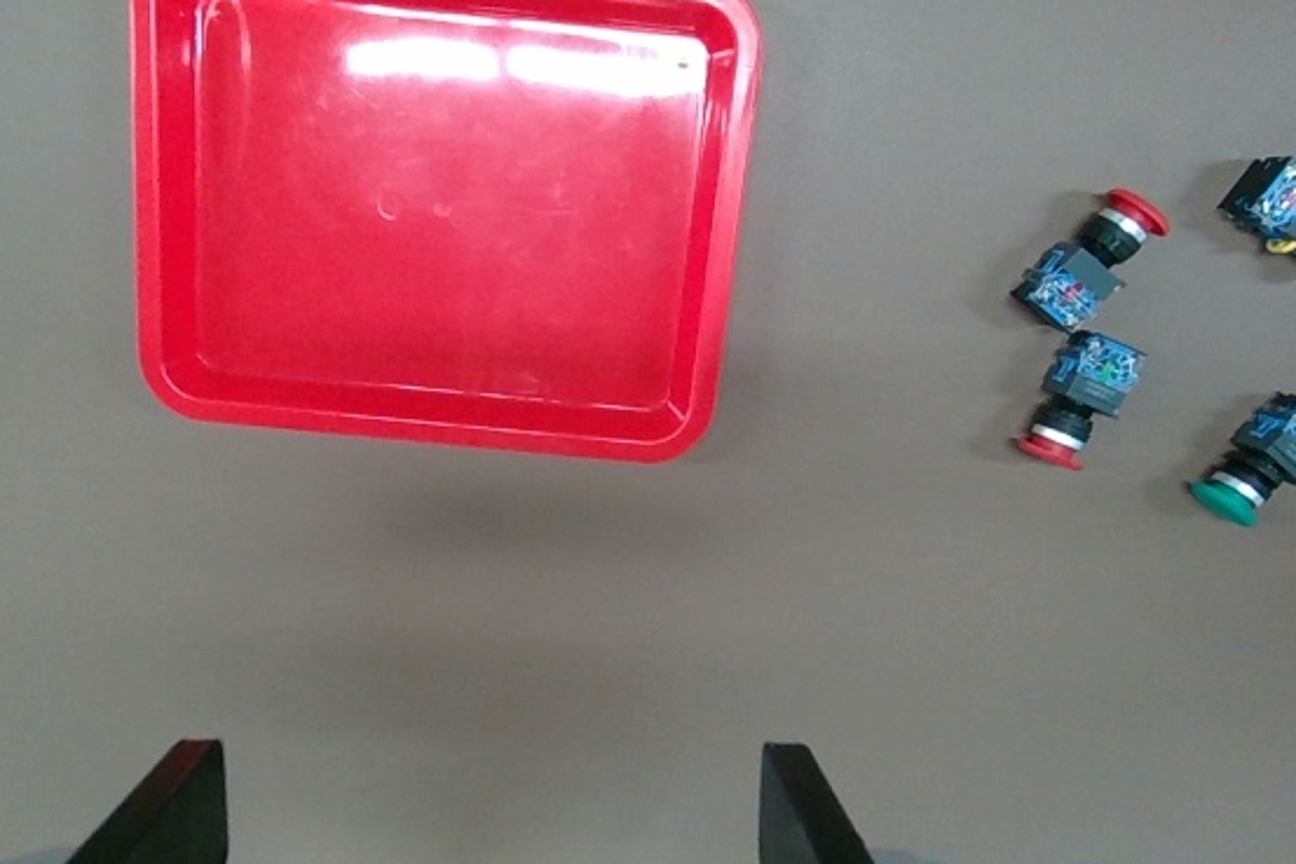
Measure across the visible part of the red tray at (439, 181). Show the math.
True size ≈ 32.9 cm
Opposite edges: (136, 167), (736, 224)
Apparent size = √((736 - 136)² + (224 - 167)²) = 603 px
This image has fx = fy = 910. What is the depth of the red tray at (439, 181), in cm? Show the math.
Depth = focal length × true size / apparent size = 910 × 32.9 / 603 = 49.7 cm
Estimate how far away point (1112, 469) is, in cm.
55.9
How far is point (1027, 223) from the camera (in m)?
0.52
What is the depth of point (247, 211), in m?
0.53
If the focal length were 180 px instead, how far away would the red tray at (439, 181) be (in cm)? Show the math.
Depth = focal length × true size / apparent size = 180 × 32.9 / 603 = 9.8 cm
